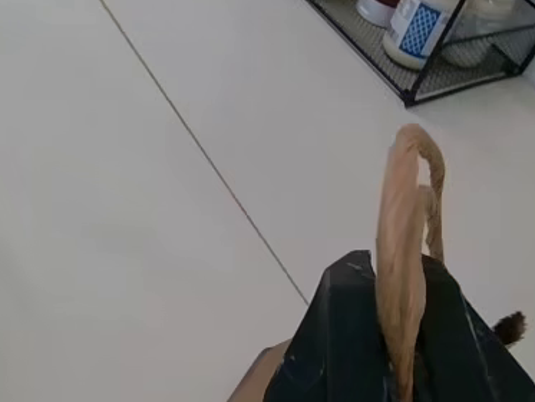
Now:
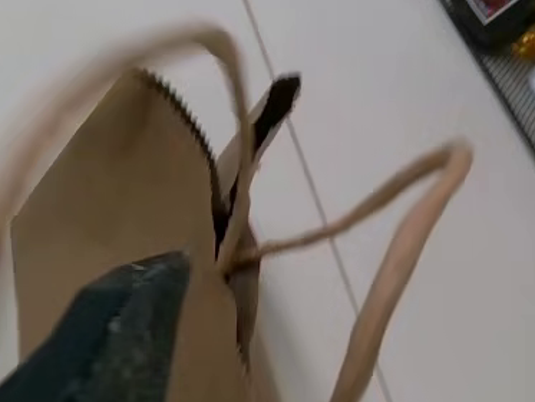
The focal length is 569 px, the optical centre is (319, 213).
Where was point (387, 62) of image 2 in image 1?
[229, 14]
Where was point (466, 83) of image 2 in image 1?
[302, 19]
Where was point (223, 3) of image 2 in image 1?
out of view
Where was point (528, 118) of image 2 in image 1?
[361, 36]
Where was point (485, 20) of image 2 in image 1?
out of view
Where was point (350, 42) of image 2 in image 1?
[193, 4]
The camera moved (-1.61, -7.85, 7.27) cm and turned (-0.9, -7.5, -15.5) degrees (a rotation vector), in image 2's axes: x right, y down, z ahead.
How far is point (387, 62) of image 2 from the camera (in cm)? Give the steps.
Same point in image 1: (229, 14)
Lens distortion: small
Corrected for the turn = (229, 14) rotated by (0.9, 7.5, 15.5) degrees = (360, -2)
Disparity in y = -2 − 62 = -64 px
Pixels from centre = -2 − 213 = -215 px
Depth = (focal length × move down − pixels from centre × move ahead) ÷ disparity = (569 × (-7.85) − (-215) × 7.27) ÷ (-64) = (-4466.65 − (-1563.05)) ÷ (-64) = -2903.6 ÷ (-64) = 45.4 cm
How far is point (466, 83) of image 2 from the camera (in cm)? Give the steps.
Same point in image 1: (302, 19)
Lens distortion: small
Corrected for the turn = (302, 19) rotated by (0.9, 7.5, 15.5) degrees = (431, 20)
Disparity in y = 20 − 83 = -63 px
Pixels from centre = 20 − 213 = -193 px
Depth = (focal length × move down − pixels from centre × move ahead) ÷ disparity = (569 × (-7.85) − (-193) × 7.27) ÷ (-63) = (-4466.65 − (-1403.11)) ÷ (-63) = -3063.54 ÷ (-63) = 48.6 cm
